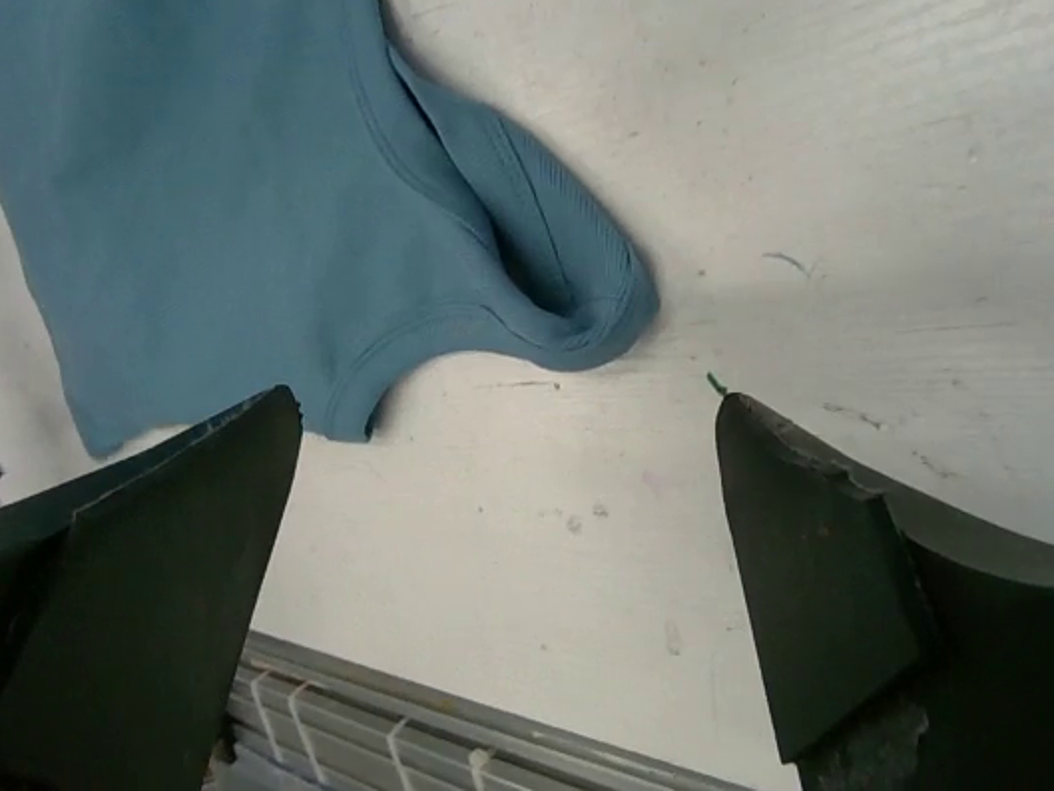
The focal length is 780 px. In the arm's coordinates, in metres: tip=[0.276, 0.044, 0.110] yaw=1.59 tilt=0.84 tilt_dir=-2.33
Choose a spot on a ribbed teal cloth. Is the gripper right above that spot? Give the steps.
Ribbed teal cloth: pixel (248, 204)
Spot straight below the gripper: (734, 293)
Gap right in the picture ≈ -0.235 m
Gap up in the picture ≈ 0.000 m
Picture right, in the arm's axes = (cos(yaw), sin(yaw)) = (cos(1.59), sin(1.59)) = (-0.019, 1.000)
Picture up, in the arm's axes = (-sin(yaw), cos(yaw)) = (-1.000, -0.019)
Move = gap right * picture right + gap up * picture up = -0.235 * (-0.019, 1.000) + 0.000 * (-1.000, -0.019) = (0.004, -0.235) m
Target = tip + move = (0.276, 0.044) + (0.004, -0.235) = (0.280, -0.191) m
Length of the move = sqrt(0.004^2 + (-0.235)^2) = 0.235 m
Lined up (within 0.02 m)? 0.235 >= 0.02, so no
